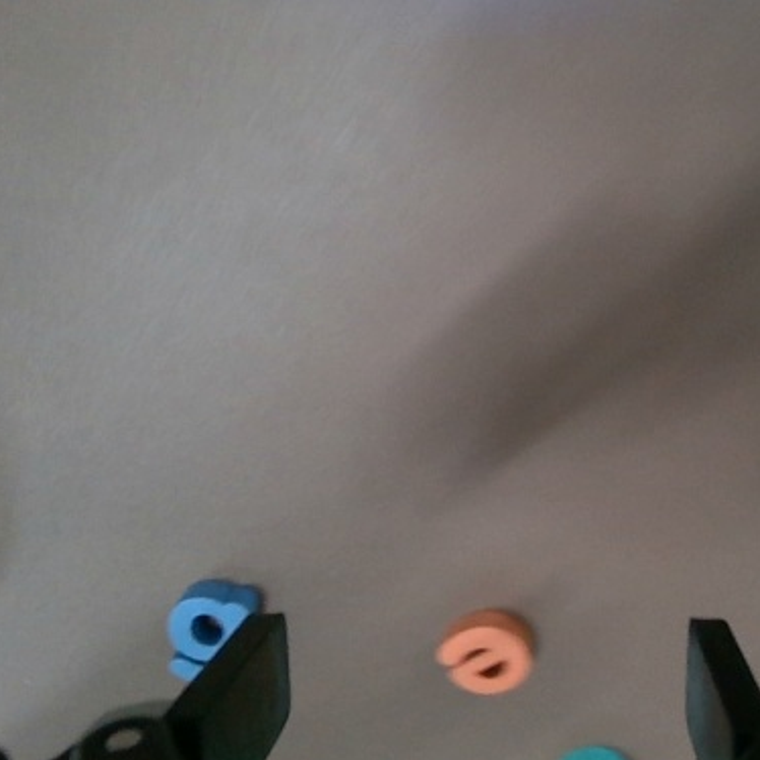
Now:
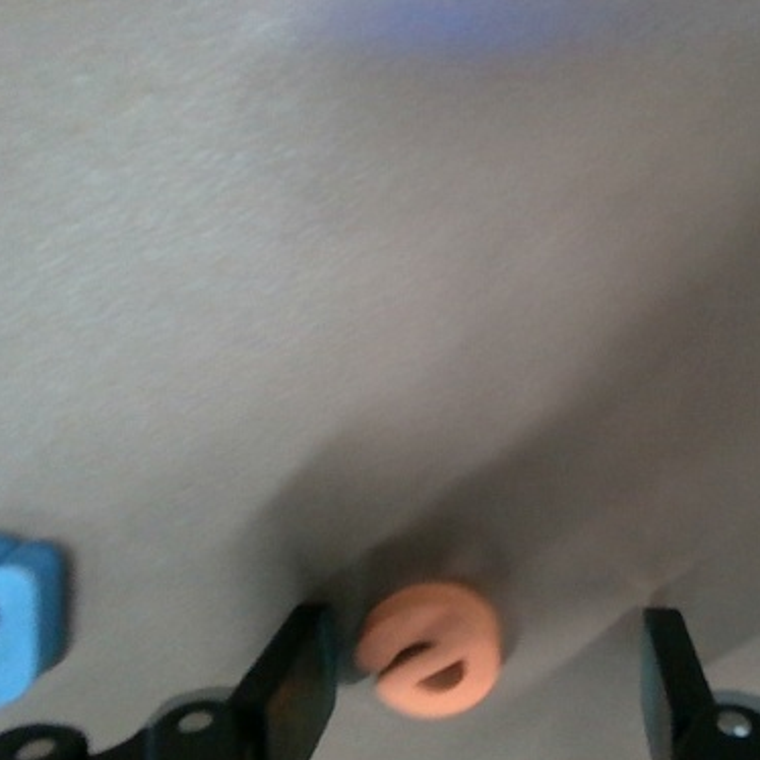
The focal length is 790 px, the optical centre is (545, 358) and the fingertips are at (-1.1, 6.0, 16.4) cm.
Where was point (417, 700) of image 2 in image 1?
[475, 684]
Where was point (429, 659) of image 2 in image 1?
[486, 658]
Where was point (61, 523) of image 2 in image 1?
[259, 574]
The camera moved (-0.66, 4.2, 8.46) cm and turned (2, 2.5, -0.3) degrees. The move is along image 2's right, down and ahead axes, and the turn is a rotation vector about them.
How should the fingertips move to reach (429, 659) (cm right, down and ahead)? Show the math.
Same point in image 1: (486, 658)
Lens distortion: small
Without the rotation = (486, 658) rotated by (-2, -2.5, 0.3) degrees = (448, 691)
Disparity in y = 691 − 659 = 32 px
Pixels from centre = 691 − 358 = 333 px
Depth = (focal length × move down − pixels from centre × move ahead) / disparity = (790 × 4.2 − 333 × 8.46) / 32 = (3318 − 2817.18) / 32 = 500.82 / 32 = 15.7 cm
Right of the camera = (x − centre x) × depth / focal length = (429 − 545) × 15.7 / 790 = -2.3 cm
Down from the camera = (y − centre y) × depth / focal length = (659 − 358) × 15.7 / 790 = 6.0 cm
From the fingertips = (right, down, depth) − fingertips = (-2.3, 6.0, 15.7) − (-1.1, 6.0, 16.4) = (-1.2, 0.0, -0.7) cm
Between the fingers? yes
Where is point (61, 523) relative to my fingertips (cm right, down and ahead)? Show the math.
Same point in image 1: (259, 574)
Lens distortion: small
Without the rotation = (259, 574) rotated by (-2, -2.5, 0.3) degrees = (215, 606)
Disparity in x = 215 − 61 = 154 px
Pixels from centre = 215 − 545 = -330 px
Depth = (focal length × move right − pixels from centre × move ahead) / disparity = (790 × (-0.66) − (-330) × 8.46) / 154 = (-521.4 − (-2791.8)) / 154 = 2270.4 / 154 = 14.7 cm
Right of the camera = (x − centre x) × depth / focal length = (61 − 545) × 14.7 / 790 = -9.0 cm
Down from the camera = (y − centre y) × depth / focal length = (523 − 358) × 14.7 / 790 = 3.1 cm
From the fingertips = (right, down, depth) − fingertips = (-9.0, 3.1, 14.7) − (-1.1, 6.0, 16.4) = (-7.9, -2.9, -1.7) cm
Between the fingers? no
